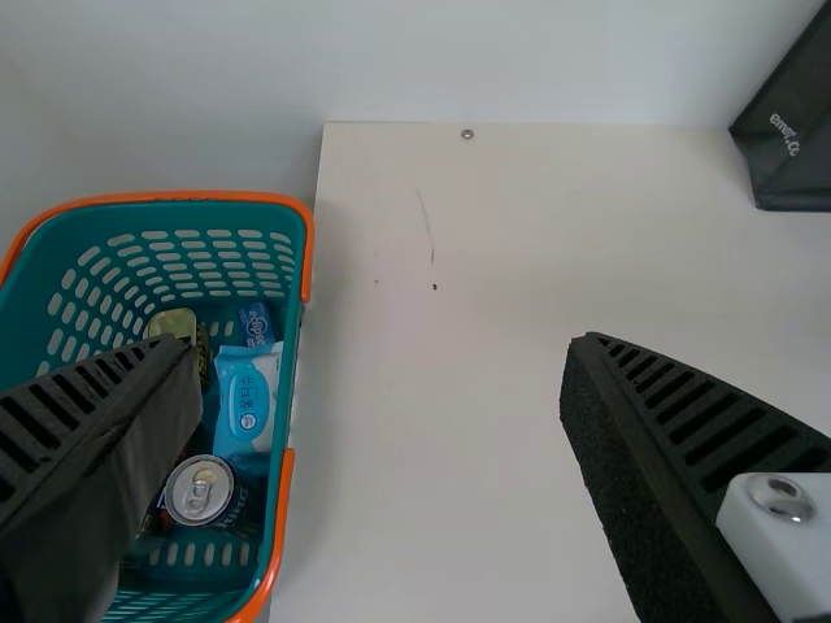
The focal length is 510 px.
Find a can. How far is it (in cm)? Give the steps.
Position in the image: (199, 489)
Opposite edges: (210, 526), (222, 460)
Size in the image = sqrt((222 - 210)^2 + (526 - 460)^2) = 67 px
Real size: about 5.0 cm
Distance from the camera = focal length * real size / size in the image = 510 * 5.0 / 67 = 38.1 cm
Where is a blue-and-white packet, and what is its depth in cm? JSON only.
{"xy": [248, 400], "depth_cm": 53.2}
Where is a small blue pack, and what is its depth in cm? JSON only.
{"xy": [256, 323], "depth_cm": 60.8}
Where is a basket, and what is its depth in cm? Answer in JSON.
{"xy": [288, 377], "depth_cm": 39.6}
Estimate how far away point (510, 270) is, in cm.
51.0
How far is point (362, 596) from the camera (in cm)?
38.0
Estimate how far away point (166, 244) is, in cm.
54.4
